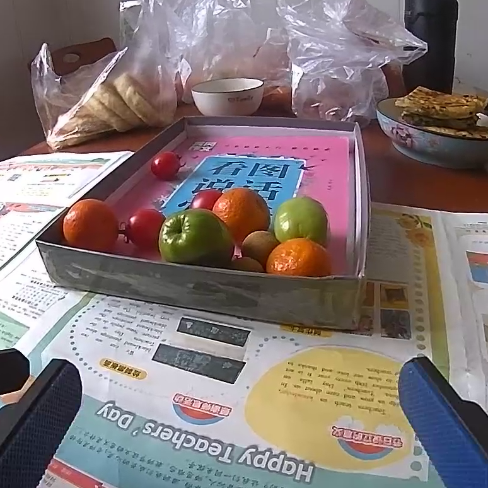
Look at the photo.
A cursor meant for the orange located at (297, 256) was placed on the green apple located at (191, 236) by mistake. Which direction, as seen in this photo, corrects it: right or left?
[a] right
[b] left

[a] right

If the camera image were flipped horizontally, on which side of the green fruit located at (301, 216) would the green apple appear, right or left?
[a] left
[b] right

[b] right

